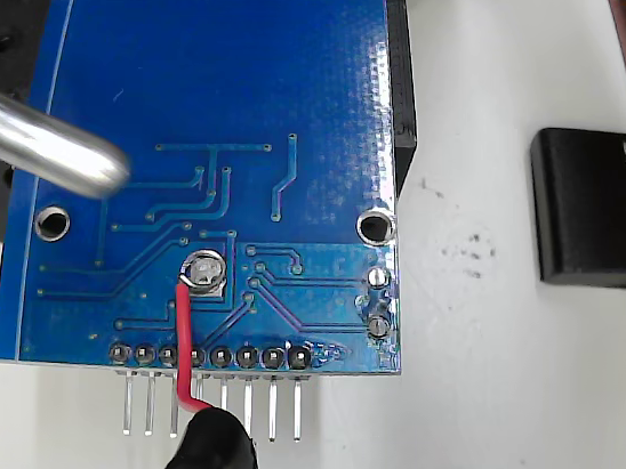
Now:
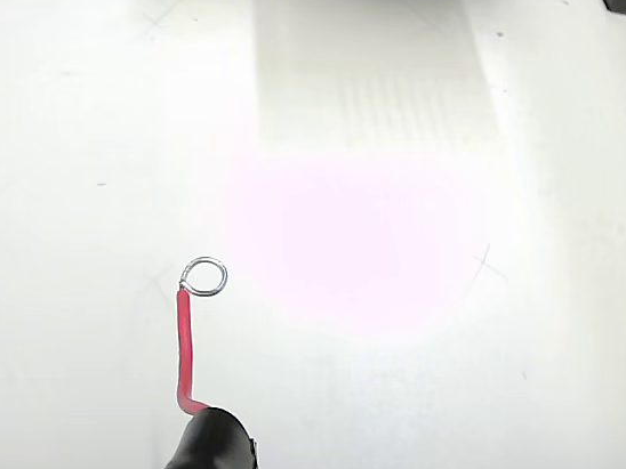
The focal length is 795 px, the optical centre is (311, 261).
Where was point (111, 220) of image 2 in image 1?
out of view
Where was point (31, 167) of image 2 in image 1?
out of view
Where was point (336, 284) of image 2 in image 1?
out of view
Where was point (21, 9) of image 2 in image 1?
out of view
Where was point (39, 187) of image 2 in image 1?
out of view
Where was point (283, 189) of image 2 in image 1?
out of view
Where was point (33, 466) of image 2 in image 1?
out of view
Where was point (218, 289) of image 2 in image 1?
out of view
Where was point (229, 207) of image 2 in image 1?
out of view
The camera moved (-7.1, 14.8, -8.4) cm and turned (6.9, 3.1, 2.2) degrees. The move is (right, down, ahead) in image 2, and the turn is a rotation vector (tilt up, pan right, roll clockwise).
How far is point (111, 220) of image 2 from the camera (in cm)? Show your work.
Match in image 1: out of view, so can't triangulate
Depth by eye ≈ 26.1 cm
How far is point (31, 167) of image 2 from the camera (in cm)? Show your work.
Match in image 1: out of view, so can't triangulate
Depth by eye ≈ 26.8 cm
